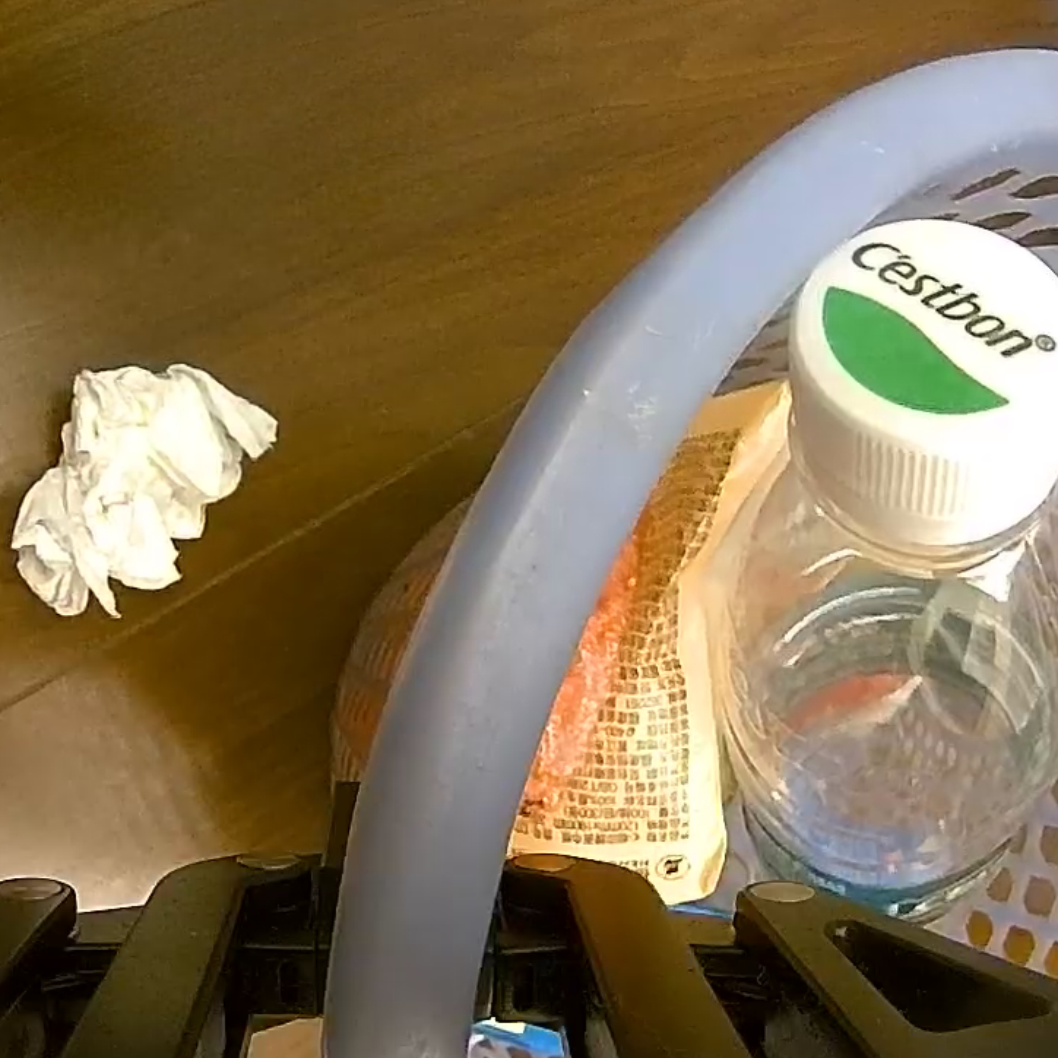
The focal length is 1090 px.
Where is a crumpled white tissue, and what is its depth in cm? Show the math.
Location: (136, 484)
Edges: (41, 598), (202, 372)
Span in the image = √((202 − 41)² + (598 − 372)²) = 277 px
Real span ≈ 6.4 cm
Distance = focal length × real span / span in the image = 1090 × 6.4 / 277 = 25.2 cm
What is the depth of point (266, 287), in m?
0.269
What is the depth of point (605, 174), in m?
0.324
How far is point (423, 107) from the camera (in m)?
0.290
